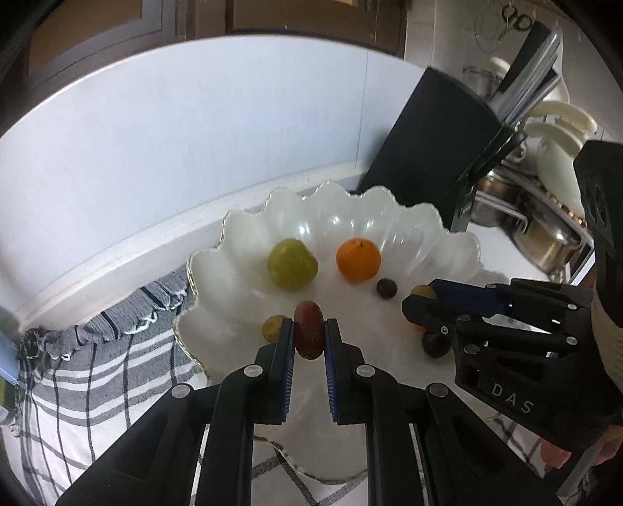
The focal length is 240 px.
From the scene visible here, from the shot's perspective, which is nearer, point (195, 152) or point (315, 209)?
point (195, 152)

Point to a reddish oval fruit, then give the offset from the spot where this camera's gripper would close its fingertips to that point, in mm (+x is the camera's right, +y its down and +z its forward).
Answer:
(308,329), offset (0, -3, -15)

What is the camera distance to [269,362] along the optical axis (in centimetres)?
8.8

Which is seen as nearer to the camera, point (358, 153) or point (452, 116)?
point (452, 116)

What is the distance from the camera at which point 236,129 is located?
221 mm

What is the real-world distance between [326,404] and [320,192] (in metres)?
0.22

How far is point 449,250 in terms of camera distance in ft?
0.76

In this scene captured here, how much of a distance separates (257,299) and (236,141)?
0.17m

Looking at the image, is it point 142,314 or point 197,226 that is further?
point 197,226

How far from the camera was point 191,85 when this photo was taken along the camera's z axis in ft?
0.52

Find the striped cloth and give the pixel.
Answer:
(97, 374)

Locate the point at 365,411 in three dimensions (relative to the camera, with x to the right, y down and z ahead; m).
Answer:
(0.018, 0.048, 0.066)

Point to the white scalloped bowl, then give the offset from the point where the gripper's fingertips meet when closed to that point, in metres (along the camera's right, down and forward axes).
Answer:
(241, 241), offset (-0.065, -0.057, 0.094)

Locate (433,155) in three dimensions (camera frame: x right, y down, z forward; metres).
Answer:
(0.142, -0.124, 0.224)

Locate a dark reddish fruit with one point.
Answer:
(436, 345)

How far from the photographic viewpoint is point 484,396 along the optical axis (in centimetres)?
6.3

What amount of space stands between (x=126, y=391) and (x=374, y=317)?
10.05 inches

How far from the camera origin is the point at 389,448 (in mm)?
45

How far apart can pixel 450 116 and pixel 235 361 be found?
0.31 metres

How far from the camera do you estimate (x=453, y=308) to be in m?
0.11

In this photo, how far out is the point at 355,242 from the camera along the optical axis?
0.24m
